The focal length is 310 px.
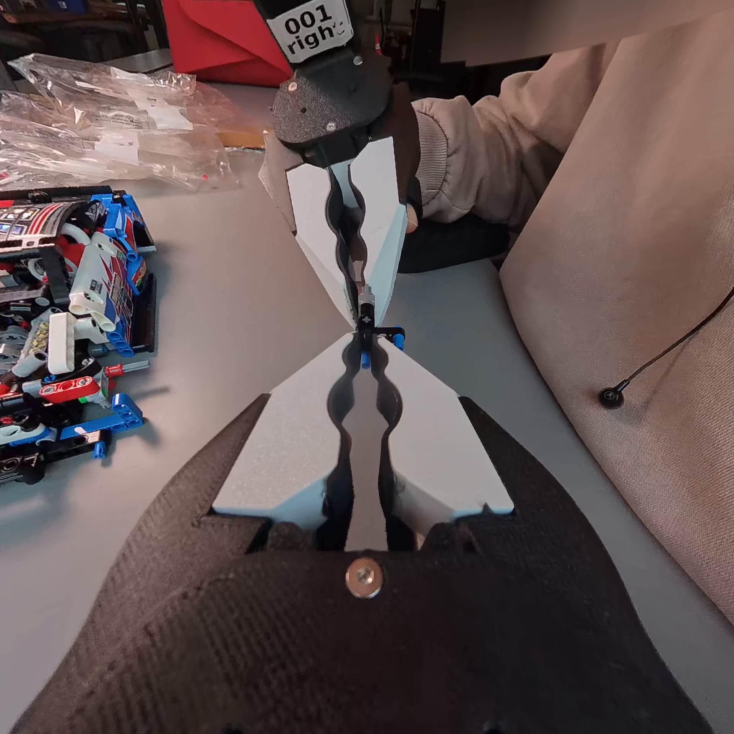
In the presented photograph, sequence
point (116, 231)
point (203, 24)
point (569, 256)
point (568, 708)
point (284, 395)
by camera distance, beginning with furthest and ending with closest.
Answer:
point (203, 24)
point (116, 231)
point (569, 256)
point (284, 395)
point (568, 708)

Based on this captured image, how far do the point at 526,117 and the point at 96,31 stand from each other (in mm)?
1472

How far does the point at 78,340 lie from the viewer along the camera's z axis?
200 millimetres

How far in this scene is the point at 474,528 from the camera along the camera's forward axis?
0.061 m

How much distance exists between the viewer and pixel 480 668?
0.041 m

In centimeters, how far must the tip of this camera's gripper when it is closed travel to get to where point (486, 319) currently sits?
16.5

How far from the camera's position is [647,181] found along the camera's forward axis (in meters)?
0.178

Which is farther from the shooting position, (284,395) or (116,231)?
(116,231)

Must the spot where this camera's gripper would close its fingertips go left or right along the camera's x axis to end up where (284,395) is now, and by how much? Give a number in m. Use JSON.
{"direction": "left", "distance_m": 0.026}

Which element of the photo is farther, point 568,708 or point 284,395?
point 284,395

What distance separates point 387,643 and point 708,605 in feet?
0.657

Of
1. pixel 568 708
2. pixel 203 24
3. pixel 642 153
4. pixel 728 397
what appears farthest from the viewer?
pixel 203 24

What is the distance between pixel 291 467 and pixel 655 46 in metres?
0.307

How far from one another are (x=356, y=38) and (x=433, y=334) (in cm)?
18.9

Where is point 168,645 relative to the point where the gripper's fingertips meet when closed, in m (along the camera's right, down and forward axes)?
(-0.028, 0.053, -0.110)

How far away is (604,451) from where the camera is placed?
18.3 centimetres

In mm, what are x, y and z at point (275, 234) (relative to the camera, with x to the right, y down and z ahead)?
(-105, -152, 353)

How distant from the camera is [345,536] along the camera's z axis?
0.502ft

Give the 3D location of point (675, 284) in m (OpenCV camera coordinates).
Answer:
(0.163, -0.043, 0.162)

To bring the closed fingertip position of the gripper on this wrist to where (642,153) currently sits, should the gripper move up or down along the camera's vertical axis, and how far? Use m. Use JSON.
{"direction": "up", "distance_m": 0.112}

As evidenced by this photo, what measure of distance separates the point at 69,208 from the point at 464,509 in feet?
1.016

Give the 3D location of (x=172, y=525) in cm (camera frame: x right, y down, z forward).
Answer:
(-3.8, 3.1, 6.1)

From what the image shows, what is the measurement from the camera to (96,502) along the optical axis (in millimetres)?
156

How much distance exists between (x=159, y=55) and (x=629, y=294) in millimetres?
1568

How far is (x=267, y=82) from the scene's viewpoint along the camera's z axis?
777mm

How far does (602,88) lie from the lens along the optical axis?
21.3cm
